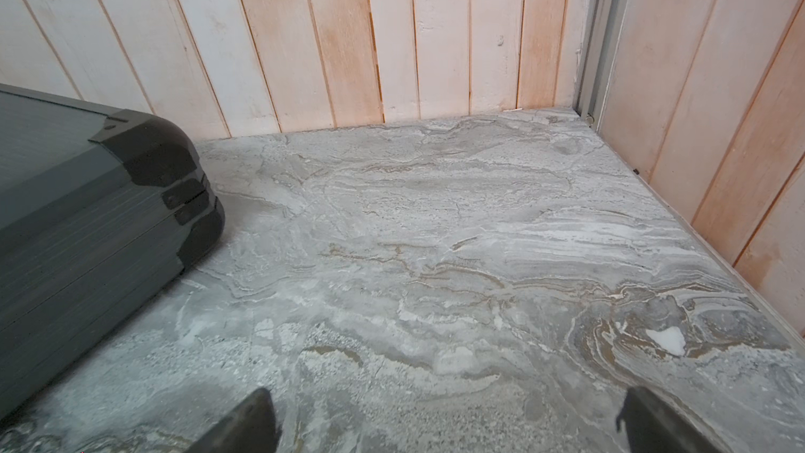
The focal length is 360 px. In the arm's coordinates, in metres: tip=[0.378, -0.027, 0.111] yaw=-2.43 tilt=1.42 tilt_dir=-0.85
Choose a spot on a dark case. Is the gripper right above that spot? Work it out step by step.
Dark case: at (45, 199)
Spot straight below the gripper: below the picture
Gap right in the picture ≈ -0.213 m
Gap up in the picture ≈ 0.102 m
Picture right, in the arm's axes = (cos(yaw), sin(yaw)) = (cos(-2.43), sin(-2.43)) = (-0.757, -0.653)
Picture up, in the arm's axes = (-sin(yaw), cos(yaw)) = (0.653, -0.757)
Move = gap right × picture right + gap up × picture up = -0.213 × (-0.757, -0.653) + 0.102 × (0.653, -0.757) = (0.228, 0.062) m
Target = tip + move = (0.378, -0.027) + (0.228, 0.062) = (0.606, 0.035) m
Length of the move = √(0.228² + 0.062²) = 0.236 m
Lined up (within 0.02 m)? 0.236 ≥ 0.02, so no
